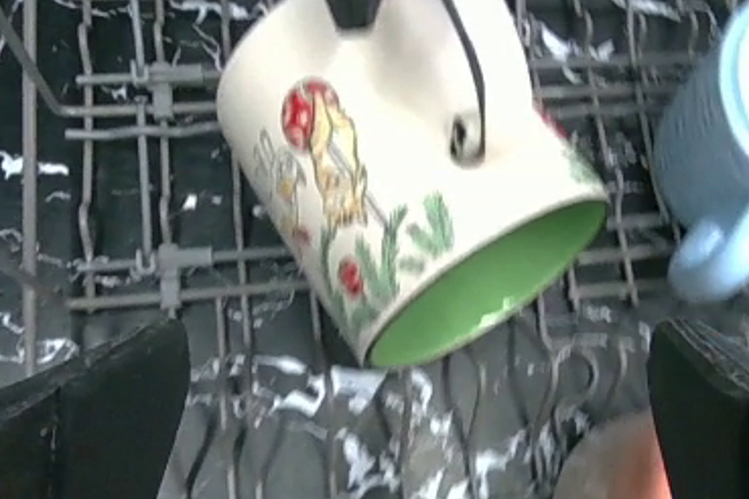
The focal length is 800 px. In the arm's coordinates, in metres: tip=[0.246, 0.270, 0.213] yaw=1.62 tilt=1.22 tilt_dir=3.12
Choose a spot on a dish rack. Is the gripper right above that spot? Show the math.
Dish rack: pixel (331, 489)
Where the gripper would land: (340, 437)
Error right in the picture ~ -0.003 m
Error up in the picture ~ -0.022 m
Picture right, in the arm's axes = (cos(yaw), sin(yaw)) = (cos(1.62), sin(1.62)) = (-0.049, 0.999)
Picture up, in the arm's axes = (-sin(yaw), cos(yaw)) = (-0.999, -0.049)
Move = error right * picture right + error up * picture up = -0.003 * (-0.049, 0.999) + (-0.022) * (-0.999, -0.049) = (0.022, -0.002) m
New position = tip + move = (0.246, 0.270) + (0.022, -0.002) = (0.268, 0.268) m
Length of the move = sqrt(0.022**2 + (-0.002)**2) = 0.022 m
Lined up (within 0.02 m)? 0.022 >= 0.02, so no
